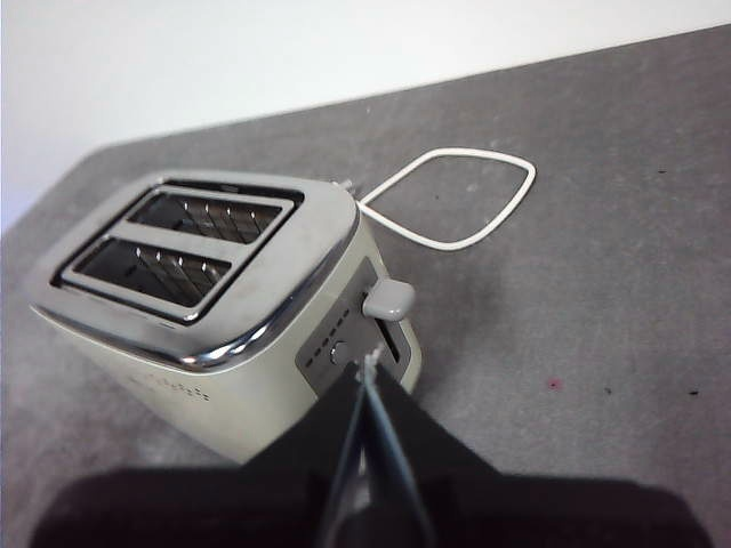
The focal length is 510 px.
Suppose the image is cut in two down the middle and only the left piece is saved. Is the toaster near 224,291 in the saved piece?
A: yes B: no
A
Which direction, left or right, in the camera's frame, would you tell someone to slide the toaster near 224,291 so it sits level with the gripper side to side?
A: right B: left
A
